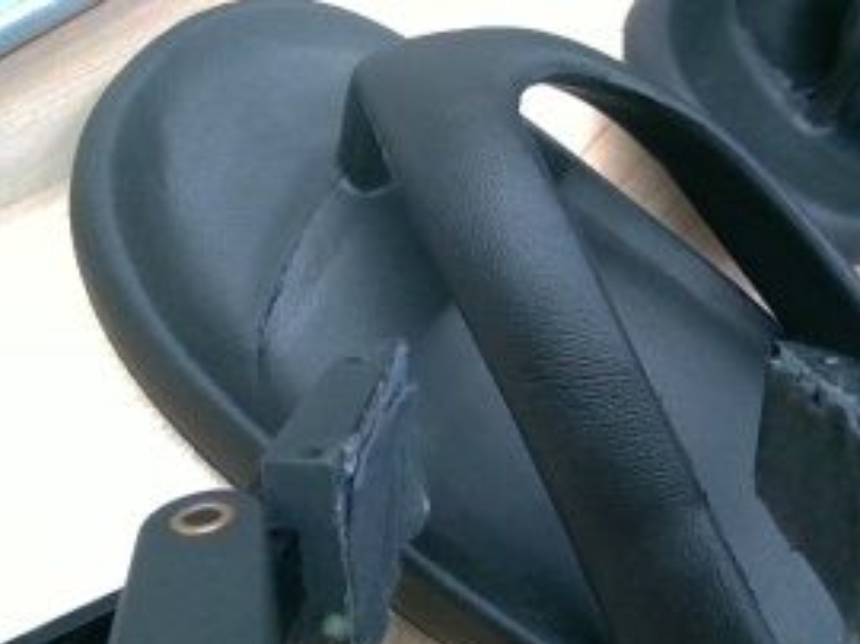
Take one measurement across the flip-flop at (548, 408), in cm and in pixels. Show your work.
True size ≈ 11.2 cm
Edges: (399, 599), (745, 158)
Size in the image = sqrt((745 - 399)^2 + (599 - 158)^2) = 561 px
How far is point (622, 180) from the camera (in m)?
0.21
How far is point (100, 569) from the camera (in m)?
0.13
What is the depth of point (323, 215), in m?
0.16
